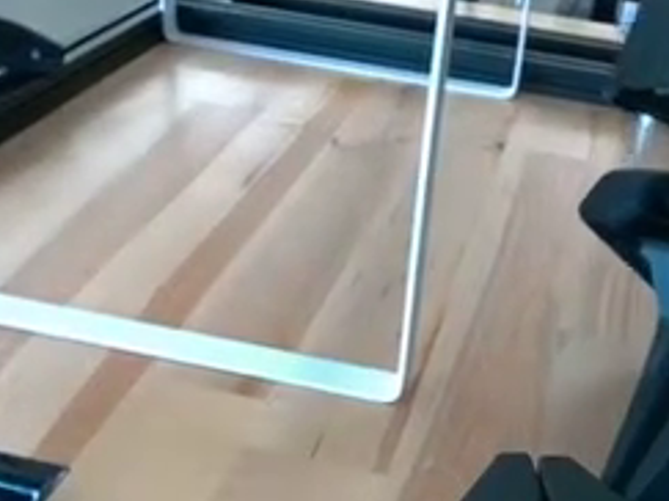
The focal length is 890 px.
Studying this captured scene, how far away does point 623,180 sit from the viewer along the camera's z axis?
0.905ft

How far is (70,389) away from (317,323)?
8.9 cm

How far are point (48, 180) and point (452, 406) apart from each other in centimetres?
22.9

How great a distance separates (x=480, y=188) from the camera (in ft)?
1.449

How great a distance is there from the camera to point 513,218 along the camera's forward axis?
1.367 ft

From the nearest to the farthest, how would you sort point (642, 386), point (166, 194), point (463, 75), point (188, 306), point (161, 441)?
1. point (642, 386)
2. point (161, 441)
3. point (188, 306)
4. point (166, 194)
5. point (463, 75)

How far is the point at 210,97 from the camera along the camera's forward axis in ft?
1.729

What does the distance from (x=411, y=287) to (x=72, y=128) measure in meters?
0.268

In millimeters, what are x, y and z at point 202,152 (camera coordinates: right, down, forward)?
(-63, -47, 465)

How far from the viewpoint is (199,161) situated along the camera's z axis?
0.456 m

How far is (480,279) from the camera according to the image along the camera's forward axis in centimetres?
36.9

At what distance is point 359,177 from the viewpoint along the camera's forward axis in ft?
1.470

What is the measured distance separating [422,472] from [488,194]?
0.659 feet

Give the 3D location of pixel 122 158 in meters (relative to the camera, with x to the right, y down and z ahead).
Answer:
(-0.099, -0.043, 0.455)

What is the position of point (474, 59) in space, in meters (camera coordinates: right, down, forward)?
(0.090, -0.119, 0.569)

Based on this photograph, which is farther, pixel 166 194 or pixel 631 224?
pixel 166 194

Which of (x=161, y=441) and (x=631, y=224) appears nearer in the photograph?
(x=631, y=224)

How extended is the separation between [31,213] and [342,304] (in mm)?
146

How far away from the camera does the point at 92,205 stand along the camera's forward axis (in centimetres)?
41.4

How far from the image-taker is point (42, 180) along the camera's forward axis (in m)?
0.431

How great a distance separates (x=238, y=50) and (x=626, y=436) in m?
0.436

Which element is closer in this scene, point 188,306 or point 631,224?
point 631,224

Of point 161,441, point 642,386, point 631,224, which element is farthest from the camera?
point 161,441
